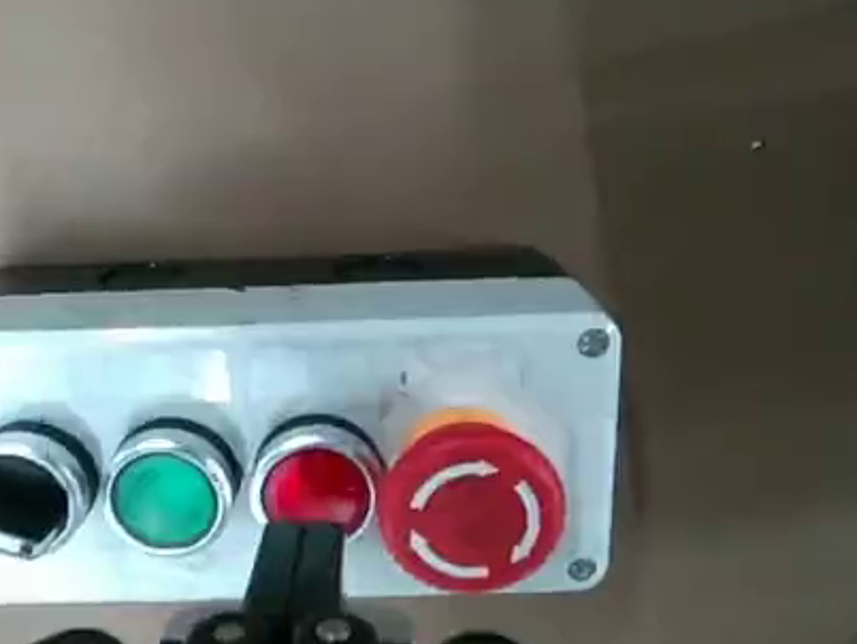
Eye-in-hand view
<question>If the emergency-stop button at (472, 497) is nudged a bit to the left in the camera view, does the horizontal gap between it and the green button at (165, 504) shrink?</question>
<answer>yes</answer>
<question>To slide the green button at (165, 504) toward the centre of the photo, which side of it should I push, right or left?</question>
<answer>left</answer>
